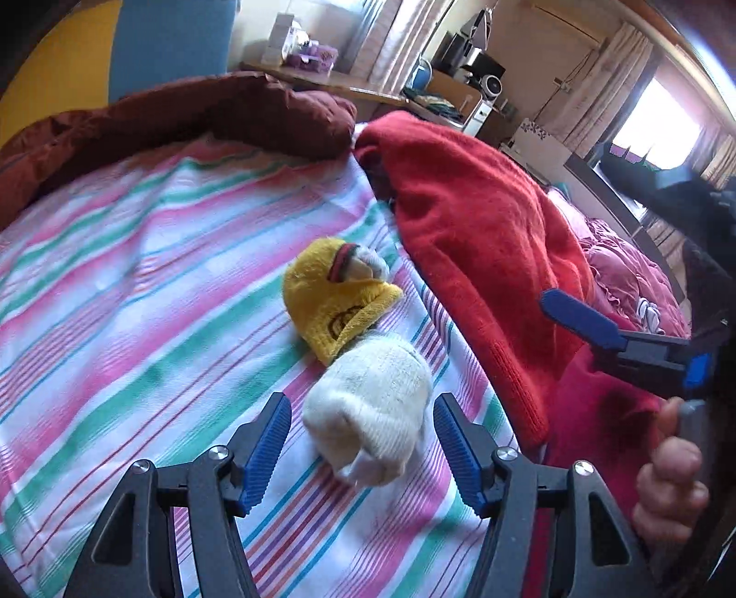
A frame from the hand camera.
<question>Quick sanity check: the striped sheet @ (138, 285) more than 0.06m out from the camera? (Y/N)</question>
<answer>Y</answer>
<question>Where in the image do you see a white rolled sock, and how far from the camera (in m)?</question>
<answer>(368, 409), 0.12m</answer>
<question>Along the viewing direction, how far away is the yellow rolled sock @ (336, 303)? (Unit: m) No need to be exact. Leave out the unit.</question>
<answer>0.16</answer>
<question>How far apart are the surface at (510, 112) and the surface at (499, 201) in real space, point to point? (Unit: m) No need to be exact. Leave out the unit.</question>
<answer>3.05</answer>
